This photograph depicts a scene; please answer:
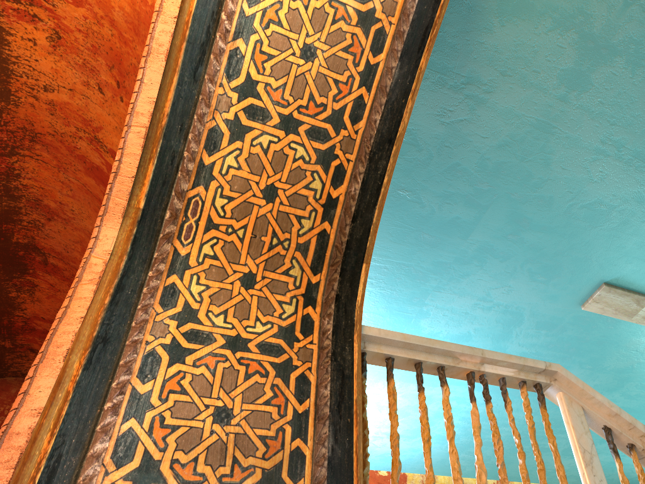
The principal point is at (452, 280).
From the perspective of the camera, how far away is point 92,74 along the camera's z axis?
3609 mm

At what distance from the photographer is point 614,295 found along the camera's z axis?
496cm

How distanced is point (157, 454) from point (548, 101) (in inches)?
114

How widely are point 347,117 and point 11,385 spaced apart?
556 centimetres

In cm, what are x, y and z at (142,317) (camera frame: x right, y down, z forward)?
(-127, 15, 220)

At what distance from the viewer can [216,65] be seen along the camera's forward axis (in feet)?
8.08

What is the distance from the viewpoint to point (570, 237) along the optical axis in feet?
14.4

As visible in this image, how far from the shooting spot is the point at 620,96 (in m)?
3.52

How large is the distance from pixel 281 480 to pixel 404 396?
12.4ft

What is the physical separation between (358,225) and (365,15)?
1.03m

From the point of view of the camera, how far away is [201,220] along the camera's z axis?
2.50 metres

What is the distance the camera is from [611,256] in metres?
4.62

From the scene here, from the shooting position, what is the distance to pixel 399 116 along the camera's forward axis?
2818mm

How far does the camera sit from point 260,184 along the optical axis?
8.57 ft

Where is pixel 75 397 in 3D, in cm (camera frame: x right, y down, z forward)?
(-131, 41, 188)

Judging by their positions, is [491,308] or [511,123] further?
[491,308]

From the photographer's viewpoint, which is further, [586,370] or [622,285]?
[586,370]

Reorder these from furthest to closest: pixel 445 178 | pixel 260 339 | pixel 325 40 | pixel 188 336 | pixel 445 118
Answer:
1. pixel 445 178
2. pixel 445 118
3. pixel 325 40
4. pixel 260 339
5. pixel 188 336

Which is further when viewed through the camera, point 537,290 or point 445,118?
point 537,290

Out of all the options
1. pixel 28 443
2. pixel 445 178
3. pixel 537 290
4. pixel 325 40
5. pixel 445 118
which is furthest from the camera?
pixel 537 290

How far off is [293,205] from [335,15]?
3.04 ft

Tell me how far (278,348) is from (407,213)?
71.5 inches

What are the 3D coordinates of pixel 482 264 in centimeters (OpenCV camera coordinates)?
(25, -13, 448)
